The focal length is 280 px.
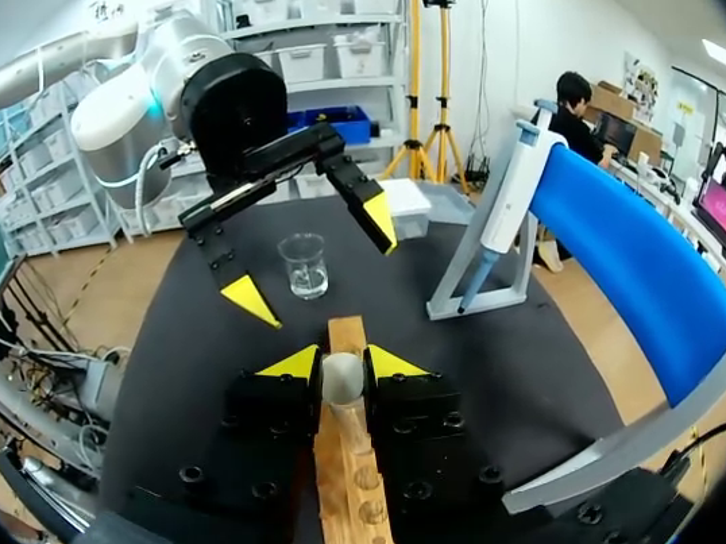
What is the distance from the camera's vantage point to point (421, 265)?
48.0 cm

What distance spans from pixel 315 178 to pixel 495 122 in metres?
1.792

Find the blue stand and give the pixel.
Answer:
[643, 269]

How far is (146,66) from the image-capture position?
0.174 m

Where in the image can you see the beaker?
[305,266]

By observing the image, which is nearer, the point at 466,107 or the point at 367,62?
the point at 367,62

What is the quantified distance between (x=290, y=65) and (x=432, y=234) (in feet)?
4.745

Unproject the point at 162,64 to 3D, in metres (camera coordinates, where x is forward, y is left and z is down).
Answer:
(0.168, 0.193, -0.198)

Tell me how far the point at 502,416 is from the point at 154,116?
52.1cm

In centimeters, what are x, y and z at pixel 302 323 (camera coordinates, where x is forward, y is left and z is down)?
(39.8, 8.5, 7.4)

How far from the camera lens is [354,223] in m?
0.580

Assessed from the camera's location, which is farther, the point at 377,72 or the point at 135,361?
the point at 377,72

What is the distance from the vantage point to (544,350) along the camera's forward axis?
33.4cm

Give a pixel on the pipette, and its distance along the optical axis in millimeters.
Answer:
[510,207], 218 millimeters

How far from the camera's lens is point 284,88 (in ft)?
0.484

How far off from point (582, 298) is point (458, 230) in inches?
55.22

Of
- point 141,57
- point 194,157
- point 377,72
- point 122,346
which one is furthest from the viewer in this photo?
point 194,157

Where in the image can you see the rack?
(346, 477)

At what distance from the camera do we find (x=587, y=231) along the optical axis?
16.1cm

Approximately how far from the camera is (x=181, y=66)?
6.36 inches

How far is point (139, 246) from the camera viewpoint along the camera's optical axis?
1.815 metres
